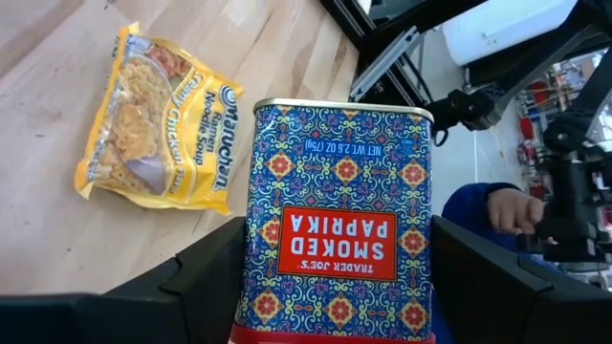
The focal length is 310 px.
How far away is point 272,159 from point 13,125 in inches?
8.37

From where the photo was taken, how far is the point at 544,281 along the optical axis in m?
0.062

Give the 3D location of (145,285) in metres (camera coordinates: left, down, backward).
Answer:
(0.032, 0.022, -0.061)

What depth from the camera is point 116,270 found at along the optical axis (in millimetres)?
230

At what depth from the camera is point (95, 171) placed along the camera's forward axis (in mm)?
205

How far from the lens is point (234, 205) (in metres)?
0.317

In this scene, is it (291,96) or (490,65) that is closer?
(291,96)

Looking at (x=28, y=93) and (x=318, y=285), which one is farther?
(x=28, y=93)

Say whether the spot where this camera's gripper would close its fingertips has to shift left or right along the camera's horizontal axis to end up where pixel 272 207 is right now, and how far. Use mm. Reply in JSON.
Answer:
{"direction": "left", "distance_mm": 21}

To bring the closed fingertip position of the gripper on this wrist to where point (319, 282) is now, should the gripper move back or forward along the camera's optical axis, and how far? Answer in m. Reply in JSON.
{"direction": "back", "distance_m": 0.019}

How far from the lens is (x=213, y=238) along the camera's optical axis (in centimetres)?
8.6

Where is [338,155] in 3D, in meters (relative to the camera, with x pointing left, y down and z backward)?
(-0.010, -0.006, -0.099)

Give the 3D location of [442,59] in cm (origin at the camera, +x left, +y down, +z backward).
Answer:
(-171.3, -147.9, -395.0)

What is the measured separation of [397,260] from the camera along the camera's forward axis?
9.2 cm

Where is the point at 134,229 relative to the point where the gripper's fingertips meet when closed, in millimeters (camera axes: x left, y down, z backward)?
(149, 25, -135)

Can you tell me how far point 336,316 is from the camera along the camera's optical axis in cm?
8.9

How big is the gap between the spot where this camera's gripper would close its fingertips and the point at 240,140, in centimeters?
24.9

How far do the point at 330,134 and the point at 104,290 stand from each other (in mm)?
220

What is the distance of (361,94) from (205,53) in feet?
0.961

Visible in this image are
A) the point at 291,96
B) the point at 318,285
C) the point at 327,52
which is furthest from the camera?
the point at 327,52

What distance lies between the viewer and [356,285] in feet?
0.298

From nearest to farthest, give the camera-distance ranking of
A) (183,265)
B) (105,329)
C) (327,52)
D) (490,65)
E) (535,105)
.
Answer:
(105,329) < (183,265) < (327,52) < (490,65) < (535,105)

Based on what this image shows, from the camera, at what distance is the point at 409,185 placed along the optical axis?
0.319 feet

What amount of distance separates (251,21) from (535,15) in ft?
14.618

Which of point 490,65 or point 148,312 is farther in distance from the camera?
point 490,65

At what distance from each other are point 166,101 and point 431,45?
4.163 m

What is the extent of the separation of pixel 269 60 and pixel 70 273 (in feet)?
1.000
